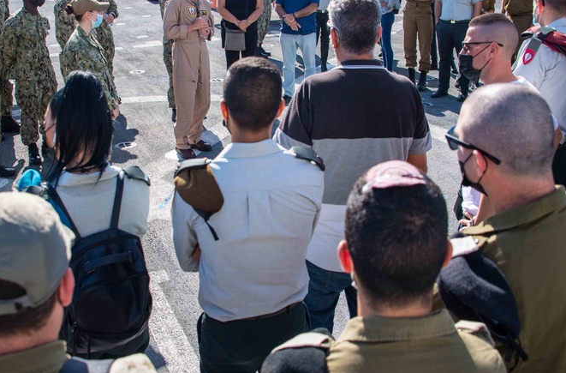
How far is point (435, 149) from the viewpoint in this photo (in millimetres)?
6734

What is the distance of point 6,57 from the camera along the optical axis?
21.4 feet

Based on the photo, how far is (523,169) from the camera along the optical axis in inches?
73.8

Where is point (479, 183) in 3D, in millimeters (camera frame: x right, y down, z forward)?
(668, -10, 2015)

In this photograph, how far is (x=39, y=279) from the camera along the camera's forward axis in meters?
1.33

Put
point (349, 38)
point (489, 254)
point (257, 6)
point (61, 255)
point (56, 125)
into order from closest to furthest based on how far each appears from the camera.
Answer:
point (61, 255)
point (489, 254)
point (56, 125)
point (349, 38)
point (257, 6)

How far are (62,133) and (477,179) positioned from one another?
168 centimetres

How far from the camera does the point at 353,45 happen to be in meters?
2.99

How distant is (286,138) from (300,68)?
24.0ft

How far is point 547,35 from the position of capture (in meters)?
3.90

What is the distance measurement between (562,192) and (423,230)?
2.27ft

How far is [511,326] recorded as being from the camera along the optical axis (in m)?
1.67

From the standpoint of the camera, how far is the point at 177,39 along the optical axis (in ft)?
20.6

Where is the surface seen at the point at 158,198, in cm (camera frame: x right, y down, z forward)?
(-121, 11, 567)

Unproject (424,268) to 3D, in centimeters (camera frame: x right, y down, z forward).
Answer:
(34, 20, 143)

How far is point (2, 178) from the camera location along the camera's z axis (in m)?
6.14

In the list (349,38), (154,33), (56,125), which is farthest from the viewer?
(154,33)

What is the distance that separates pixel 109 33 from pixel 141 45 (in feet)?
14.5

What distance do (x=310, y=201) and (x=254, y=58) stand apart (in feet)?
2.28

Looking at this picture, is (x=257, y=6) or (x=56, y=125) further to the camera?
(x=257, y=6)

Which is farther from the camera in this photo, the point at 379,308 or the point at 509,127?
the point at 509,127

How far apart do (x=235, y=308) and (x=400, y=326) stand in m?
1.14
